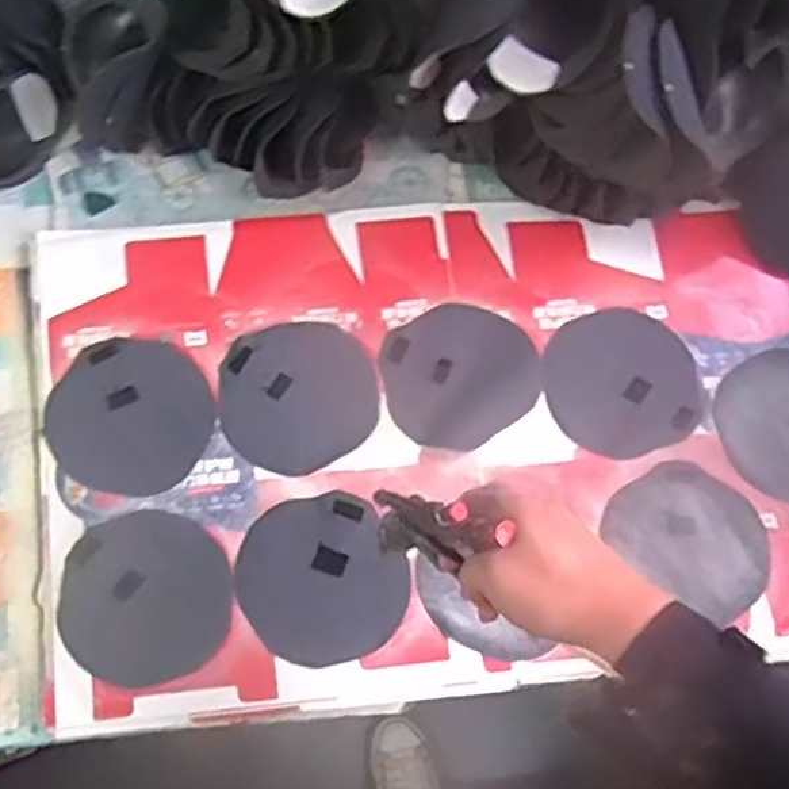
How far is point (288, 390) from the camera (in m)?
0.801
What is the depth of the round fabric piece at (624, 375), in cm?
82.0
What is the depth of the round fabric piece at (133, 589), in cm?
74.2
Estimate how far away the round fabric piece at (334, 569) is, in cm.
75.4
